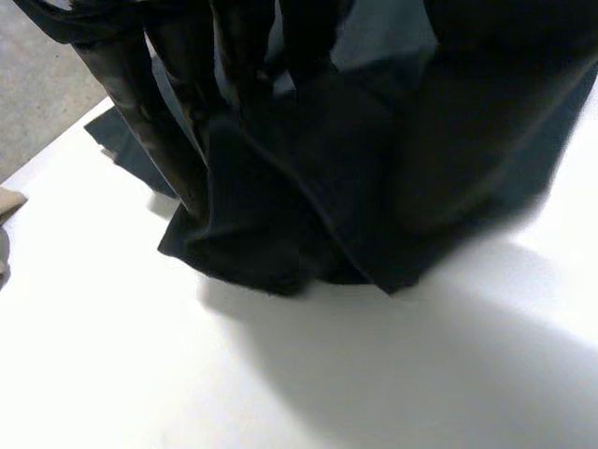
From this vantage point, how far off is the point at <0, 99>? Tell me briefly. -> It's about 553 millimeters away.
